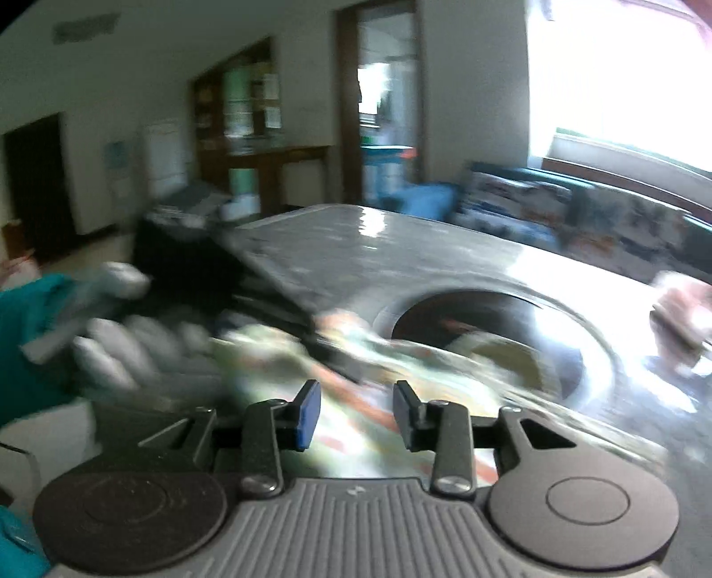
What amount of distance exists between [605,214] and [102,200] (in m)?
5.296

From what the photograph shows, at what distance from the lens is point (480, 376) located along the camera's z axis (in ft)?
0.846

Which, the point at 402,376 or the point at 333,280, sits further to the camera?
the point at 333,280

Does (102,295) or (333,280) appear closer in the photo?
(102,295)

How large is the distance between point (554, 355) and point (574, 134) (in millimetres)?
2555

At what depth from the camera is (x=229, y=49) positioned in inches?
110.51

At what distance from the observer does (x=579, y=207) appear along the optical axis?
1.385m

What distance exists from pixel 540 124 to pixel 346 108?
1.537 metres

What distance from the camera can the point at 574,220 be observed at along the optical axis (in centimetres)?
141.9

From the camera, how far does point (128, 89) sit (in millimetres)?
2943

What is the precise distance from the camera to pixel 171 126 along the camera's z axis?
333.3 cm

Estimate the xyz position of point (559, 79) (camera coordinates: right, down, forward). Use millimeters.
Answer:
(1576, -1775, 1720)

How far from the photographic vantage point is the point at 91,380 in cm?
14.4

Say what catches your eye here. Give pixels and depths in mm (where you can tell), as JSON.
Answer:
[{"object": "glossy grey table", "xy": [401, 249], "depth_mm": 554}, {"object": "teal sleeve", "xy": [31, 352]}]

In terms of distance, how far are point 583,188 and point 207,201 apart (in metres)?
1.815

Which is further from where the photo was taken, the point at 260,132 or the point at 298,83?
the point at 260,132

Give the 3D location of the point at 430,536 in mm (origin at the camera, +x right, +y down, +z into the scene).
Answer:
(12, 37, 43)

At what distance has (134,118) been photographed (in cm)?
321.4
